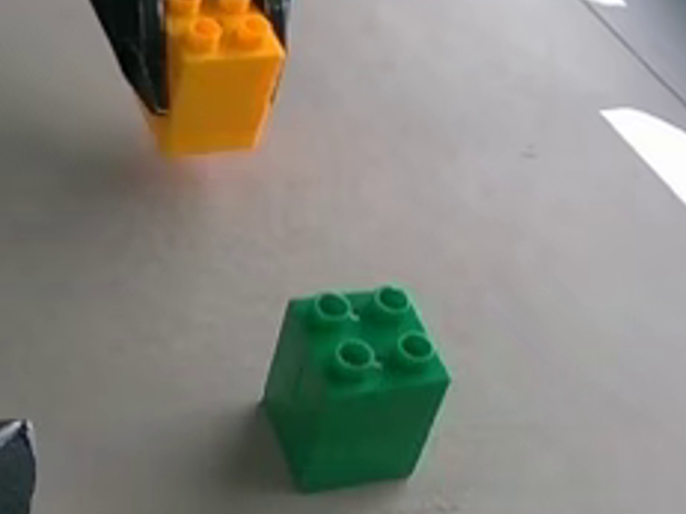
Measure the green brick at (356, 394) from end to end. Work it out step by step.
Physical span: about 4.4 cm
Endpoints: (342, 294), (369, 479)
Span in the image = sqrt((369 - 342)^2 + (479 - 294)^2) = 187 px
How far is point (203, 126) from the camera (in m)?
0.327
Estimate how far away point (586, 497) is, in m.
0.284
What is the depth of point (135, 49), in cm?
30.8
